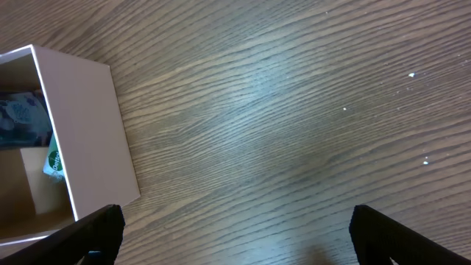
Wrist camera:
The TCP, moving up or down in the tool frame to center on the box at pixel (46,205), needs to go 7 in down.
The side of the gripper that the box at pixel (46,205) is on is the left.
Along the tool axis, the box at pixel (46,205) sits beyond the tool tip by 8 in.
